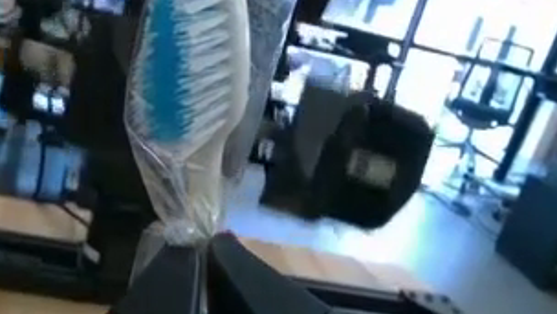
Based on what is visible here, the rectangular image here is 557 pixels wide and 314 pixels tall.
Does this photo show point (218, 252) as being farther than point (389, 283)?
No

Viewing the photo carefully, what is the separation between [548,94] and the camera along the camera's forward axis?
4.02 meters

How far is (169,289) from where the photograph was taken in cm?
8.0

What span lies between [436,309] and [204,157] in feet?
1.92

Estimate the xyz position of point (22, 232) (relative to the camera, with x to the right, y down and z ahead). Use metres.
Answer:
(-0.239, 0.071, 0.525)

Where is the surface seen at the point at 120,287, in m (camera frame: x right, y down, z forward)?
(-0.136, 0.112, 0.497)

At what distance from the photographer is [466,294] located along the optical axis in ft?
9.22

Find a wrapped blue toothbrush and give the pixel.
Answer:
[180, 43]

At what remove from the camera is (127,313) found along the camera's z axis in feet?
0.24

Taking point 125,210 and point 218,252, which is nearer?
point 218,252

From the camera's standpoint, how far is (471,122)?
169.72 inches

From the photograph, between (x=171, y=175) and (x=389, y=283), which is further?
(x=389, y=283)

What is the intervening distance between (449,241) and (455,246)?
0.235ft

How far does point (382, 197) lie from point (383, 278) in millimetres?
459

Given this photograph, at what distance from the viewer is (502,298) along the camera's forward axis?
9.574ft

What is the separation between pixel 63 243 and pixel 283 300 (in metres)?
0.49

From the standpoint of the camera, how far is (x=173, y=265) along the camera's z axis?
0.09 meters

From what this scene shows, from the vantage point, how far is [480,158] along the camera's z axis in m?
4.24
